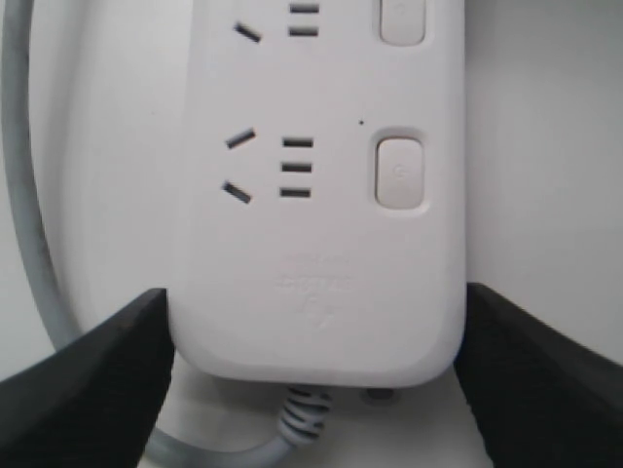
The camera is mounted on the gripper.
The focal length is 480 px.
Tell me the x, y, z offset in centimetres from the gripper's fingertips to the power strip, along camera axes x right, y down, z forward.
Answer:
(0.1, -2.6, -0.9)
Suppose the fingertips of the gripper sit at the origin. Along the camera axes, x right, y down, z forward, where is the switch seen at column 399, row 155, in centimetres?
Answer:
(2.0, -4.5, -0.6)
